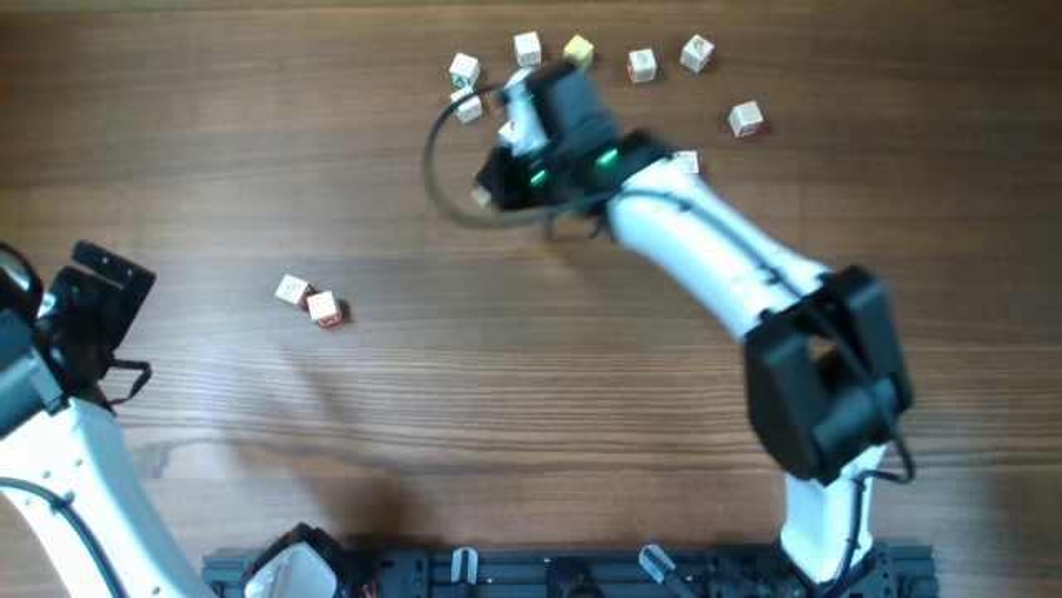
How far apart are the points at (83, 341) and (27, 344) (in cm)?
4.6
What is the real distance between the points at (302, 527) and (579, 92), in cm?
47.0
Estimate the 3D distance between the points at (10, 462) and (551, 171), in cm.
47.6
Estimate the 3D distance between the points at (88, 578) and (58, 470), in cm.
6.7
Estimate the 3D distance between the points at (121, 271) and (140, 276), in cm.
1.5
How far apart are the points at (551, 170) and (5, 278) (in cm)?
44.2
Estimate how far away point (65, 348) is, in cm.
47.8
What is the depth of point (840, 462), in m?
0.508
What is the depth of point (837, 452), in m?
0.497
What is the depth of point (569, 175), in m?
0.654
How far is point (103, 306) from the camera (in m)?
0.629
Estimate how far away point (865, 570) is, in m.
0.683
